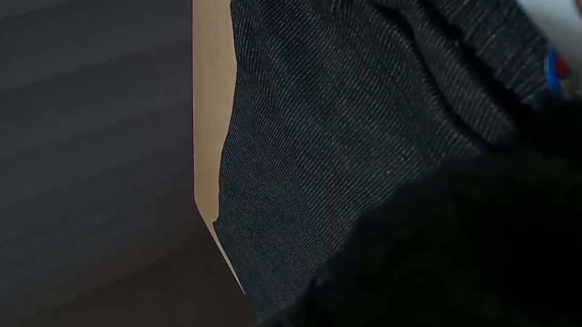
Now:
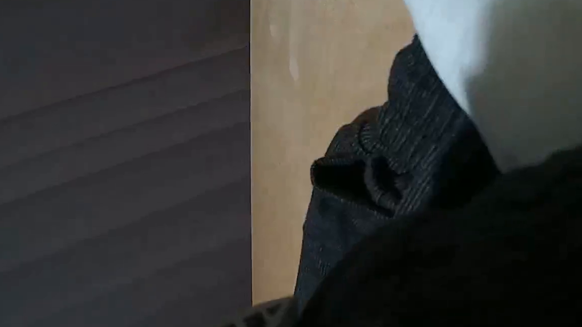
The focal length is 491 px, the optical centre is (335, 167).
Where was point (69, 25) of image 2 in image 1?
out of view
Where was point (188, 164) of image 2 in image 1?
[145, 11]
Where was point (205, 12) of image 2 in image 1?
out of view
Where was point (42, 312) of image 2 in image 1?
out of view
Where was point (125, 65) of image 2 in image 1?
out of view
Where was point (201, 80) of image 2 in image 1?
out of view
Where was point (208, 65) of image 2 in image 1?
out of view
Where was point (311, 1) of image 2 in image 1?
out of view
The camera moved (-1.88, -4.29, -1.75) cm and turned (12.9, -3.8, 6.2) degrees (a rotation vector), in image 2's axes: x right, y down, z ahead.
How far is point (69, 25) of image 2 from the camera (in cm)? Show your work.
Match in image 1: out of view, so can't triangulate
Estimated depth ≈ 71.0 cm
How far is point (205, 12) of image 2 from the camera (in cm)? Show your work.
Match in image 1: out of view, so can't triangulate
Estimated depth ≈ 83.0 cm
